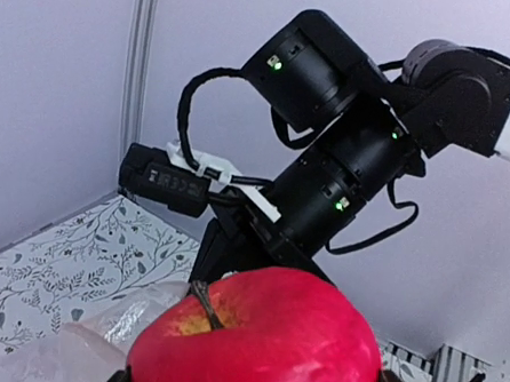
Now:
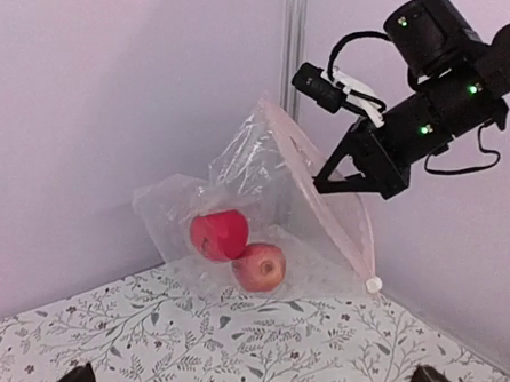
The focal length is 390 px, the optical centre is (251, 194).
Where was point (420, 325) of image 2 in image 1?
hidden
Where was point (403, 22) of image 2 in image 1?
moved
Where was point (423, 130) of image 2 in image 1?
moved
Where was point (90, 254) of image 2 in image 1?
out of view
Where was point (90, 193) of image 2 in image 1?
out of view
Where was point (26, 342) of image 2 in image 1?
out of view
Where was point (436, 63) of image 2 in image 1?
moved
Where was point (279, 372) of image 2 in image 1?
hidden
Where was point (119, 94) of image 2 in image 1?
out of view
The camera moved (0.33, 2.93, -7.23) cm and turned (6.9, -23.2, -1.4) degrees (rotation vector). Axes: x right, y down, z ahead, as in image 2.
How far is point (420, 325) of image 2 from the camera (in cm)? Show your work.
Same point in image 1: hidden, so can't triangulate
Depth ≈ 61.8 cm
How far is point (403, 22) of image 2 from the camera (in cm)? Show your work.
Same point in image 1: it moved, so can't triangulate
Depth ≈ 29.0 cm
